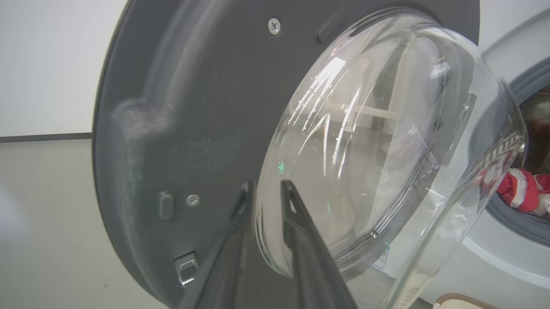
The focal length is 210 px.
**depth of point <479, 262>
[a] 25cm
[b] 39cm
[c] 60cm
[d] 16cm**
b

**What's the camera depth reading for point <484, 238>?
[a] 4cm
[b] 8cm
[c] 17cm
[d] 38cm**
d

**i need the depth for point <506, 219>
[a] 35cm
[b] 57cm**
a

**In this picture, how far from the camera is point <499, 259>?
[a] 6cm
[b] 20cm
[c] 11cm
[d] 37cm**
d

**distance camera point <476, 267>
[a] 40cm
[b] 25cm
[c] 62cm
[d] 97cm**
a

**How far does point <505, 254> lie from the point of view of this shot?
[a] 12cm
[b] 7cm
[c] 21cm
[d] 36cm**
d

